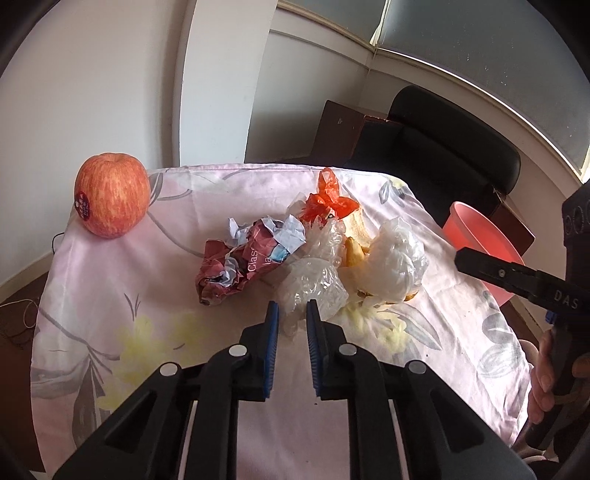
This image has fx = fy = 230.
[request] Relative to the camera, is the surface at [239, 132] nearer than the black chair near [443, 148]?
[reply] yes
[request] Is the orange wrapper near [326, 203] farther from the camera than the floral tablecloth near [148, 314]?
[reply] yes
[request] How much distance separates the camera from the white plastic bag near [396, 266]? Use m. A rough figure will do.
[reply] Approximately 0.15 m.
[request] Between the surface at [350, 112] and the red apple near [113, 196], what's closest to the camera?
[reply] The red apple near [113, 196] is nearer.
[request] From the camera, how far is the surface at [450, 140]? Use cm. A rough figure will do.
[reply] Around 86 cm.
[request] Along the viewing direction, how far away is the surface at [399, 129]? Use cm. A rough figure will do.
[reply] 94 cm or so.
